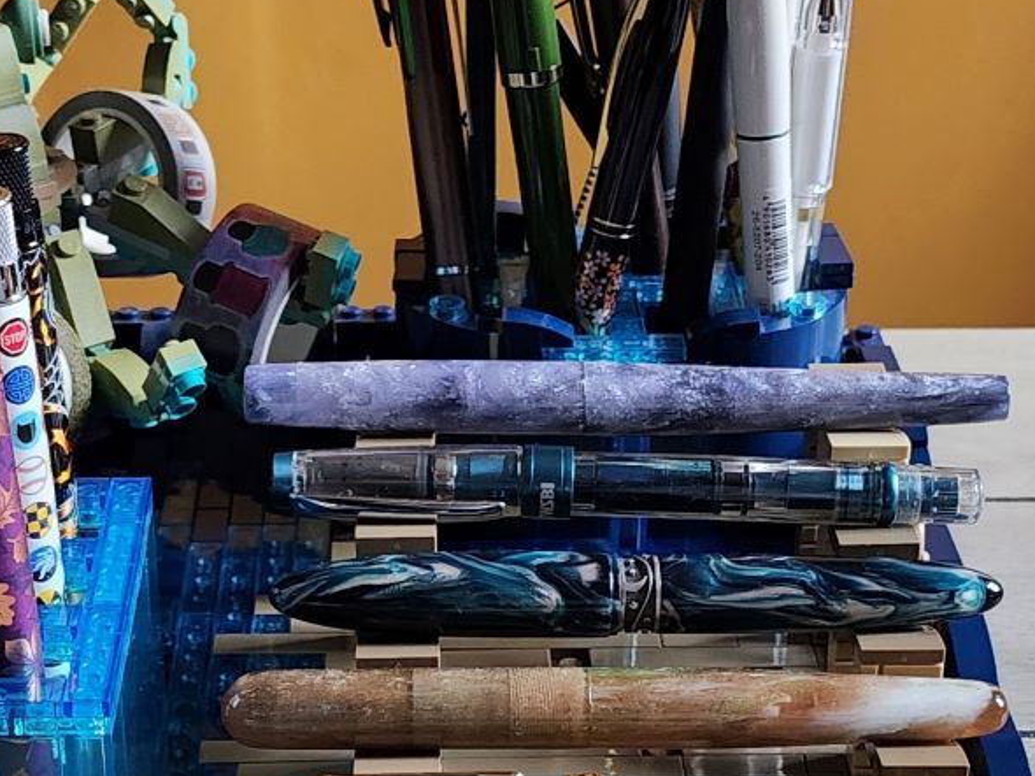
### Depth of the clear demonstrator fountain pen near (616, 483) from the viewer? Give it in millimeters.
about 597 millimeters

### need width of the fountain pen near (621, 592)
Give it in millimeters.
about 14 millimeters

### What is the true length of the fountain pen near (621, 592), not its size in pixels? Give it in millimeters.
about 140 millimeters

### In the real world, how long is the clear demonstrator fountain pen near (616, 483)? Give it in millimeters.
about 140 millimeters

